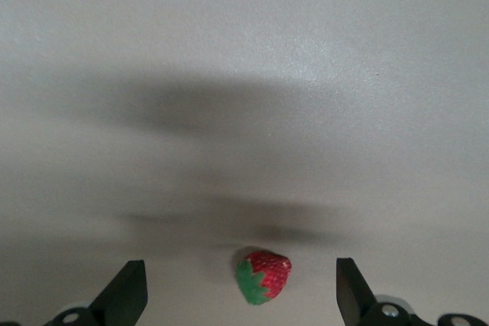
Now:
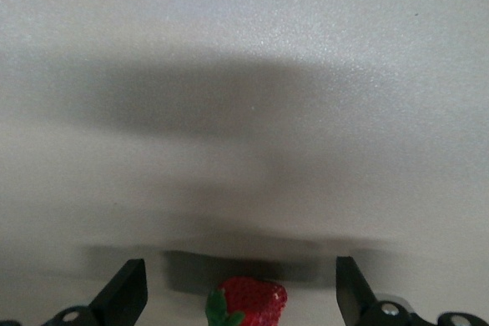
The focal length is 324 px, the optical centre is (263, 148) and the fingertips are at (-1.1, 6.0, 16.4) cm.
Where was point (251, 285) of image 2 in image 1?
[267, 257]
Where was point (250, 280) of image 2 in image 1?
[266, 253]
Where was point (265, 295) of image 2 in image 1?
[277, 264]
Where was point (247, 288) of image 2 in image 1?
[265, 258]
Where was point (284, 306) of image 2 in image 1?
[290, 271]
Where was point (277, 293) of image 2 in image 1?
[285, 263]
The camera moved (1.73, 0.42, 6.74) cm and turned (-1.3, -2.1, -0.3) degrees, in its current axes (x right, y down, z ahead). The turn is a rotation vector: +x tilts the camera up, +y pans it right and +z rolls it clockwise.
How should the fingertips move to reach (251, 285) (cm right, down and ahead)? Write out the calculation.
In image 1: (267, 257)
Lens distortion: small
Without the rotation = (267, 257) rotated by (1.3, 2.1, 0.3) degrees = (278, 249)
Parallax in y = 249 - 285 = -36 px
Pixels from centre = 249 - 148 = 101 px
Depth = (focal length * move down - pixels from centre * move ahead) / parallax = (324 * 0.42 - 101 * 6.74) / (-36) = (136.08 - 680.74) / (-36) = -544.66 / (-36) = 15.1 cm
Right of the camera = (x - centre x) * depth / focal length = (251 - 263) * 15.1 / 324 = -0.6 cm
Down from the camera = (y - centre y) * depth / focal length = (285 - 148) * 15.1 / 324 = 6.4 cm
From the fingertips = (right, down, depth) - fingertips = (-0.6, 6.4, 15.1) - (-1.1, 6.0, 16.4) = (0.5, 0.4, -1.3) cm
Is that point where the fingertips would close? yes
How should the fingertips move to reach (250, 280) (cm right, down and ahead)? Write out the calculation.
In image 1: (266, 253)
Lens distortion: small
Without the rotation = (266, 253) rotated by (1.3, 2.1, 0.3) degrees = (277, 245)
Parallax in y = 245 - 280 = -35 px
Pixels from centre = 245 - 148 = 97 px
Depth = (focal length * move down - pixels from centre * move ahead) / parallax = (324 * 0.42 - 97 * 6.74) / (-35) = (136.08 - 653.78) / (-35) = -517.7 / (-35) = 14.8 cm
Right of the camera = (x - centre x) * depth / focal length = (250 - 263) * 14.8 / 324 = -0.6 cm
Down from the camera = (y - centre y) * depth / focal length = (280 - 148) * 14.8 / 324 = 6.0 cm
From the fingertips = (right, down, depth) - fingertips = (-0.6, 6.0, 14.8) - (-1.1, 6.0, 16.4) = (0.5, 0.0, -1.6) cm
Is that point where the fingertips would close? yes
